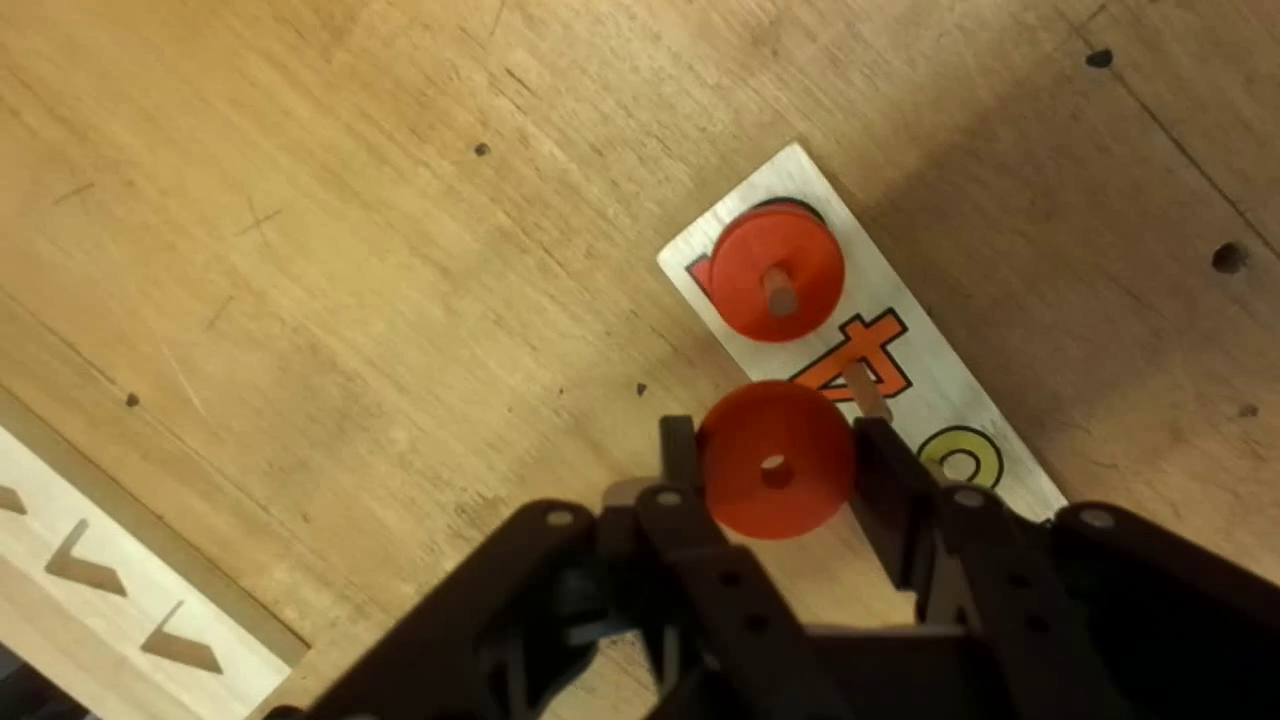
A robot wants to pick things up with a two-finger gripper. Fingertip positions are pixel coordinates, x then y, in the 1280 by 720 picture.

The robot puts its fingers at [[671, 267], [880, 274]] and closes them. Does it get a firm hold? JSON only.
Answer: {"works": true}

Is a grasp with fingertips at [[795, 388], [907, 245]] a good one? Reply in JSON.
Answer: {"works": false, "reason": "slips"}

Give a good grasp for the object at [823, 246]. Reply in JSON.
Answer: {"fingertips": [[676, 292], [876, 249]]}

